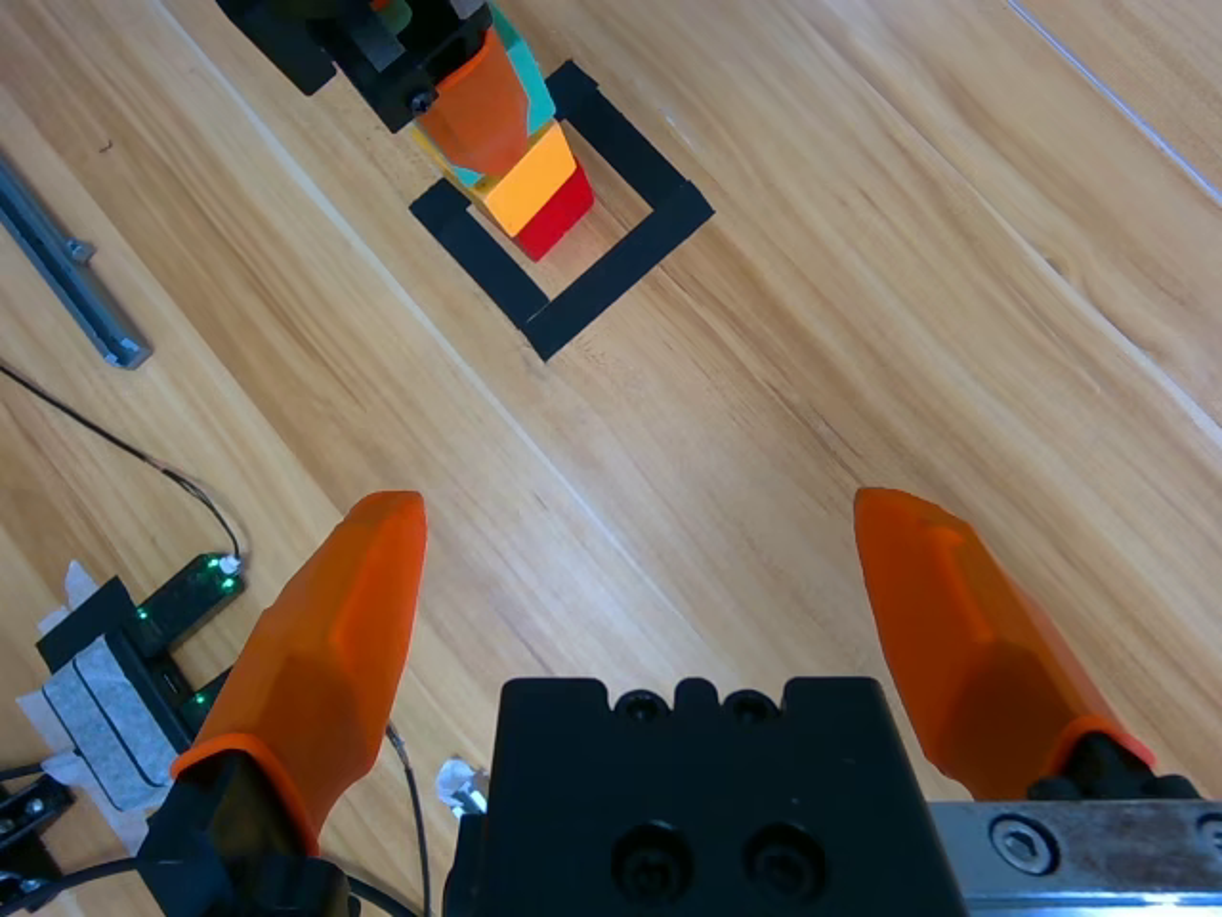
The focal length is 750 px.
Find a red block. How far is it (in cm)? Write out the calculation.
Pixel: (569, 201)
Edges: (527, 252), (588, 182)
Apparent span = √((588 - 527)² + (252 - 182)²) = 93 px
Actual span ≈ 4.0 cm
Distance = focal length · actual span / apparent span = 750 · 4.0 / 93 = 32.3 cm
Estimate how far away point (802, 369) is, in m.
0.328
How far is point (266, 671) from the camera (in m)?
0.094
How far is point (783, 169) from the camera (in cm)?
33.3
